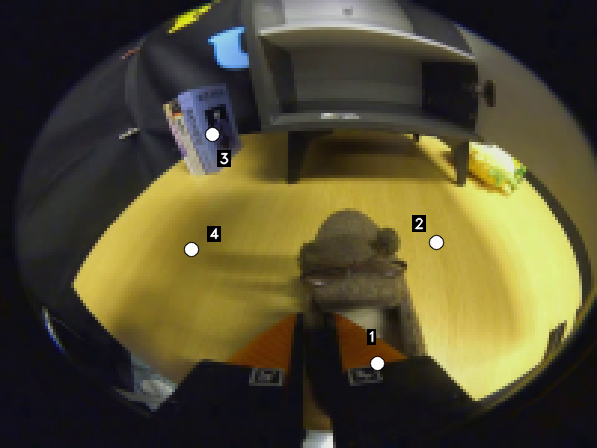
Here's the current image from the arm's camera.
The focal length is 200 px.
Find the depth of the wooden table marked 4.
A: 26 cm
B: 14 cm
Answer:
A
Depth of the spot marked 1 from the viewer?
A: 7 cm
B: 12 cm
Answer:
A
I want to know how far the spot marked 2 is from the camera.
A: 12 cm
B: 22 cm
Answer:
B
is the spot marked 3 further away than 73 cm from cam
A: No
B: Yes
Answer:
A
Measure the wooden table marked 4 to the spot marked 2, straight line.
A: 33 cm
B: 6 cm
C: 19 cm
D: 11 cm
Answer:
A
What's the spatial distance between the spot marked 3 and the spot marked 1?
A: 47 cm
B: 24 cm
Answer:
A
